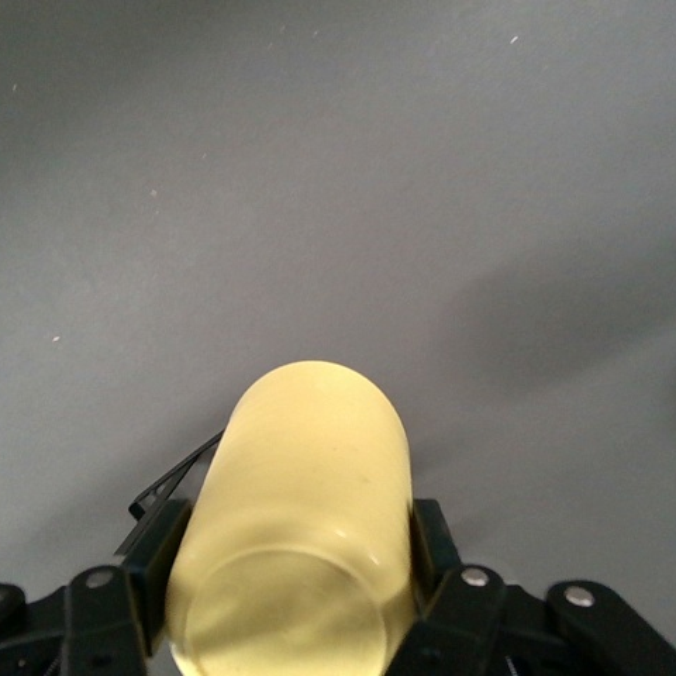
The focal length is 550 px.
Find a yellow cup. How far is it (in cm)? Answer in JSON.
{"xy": [292, 583], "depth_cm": 11.9}
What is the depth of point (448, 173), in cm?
33.4
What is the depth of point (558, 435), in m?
0.367
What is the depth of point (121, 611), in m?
0.101
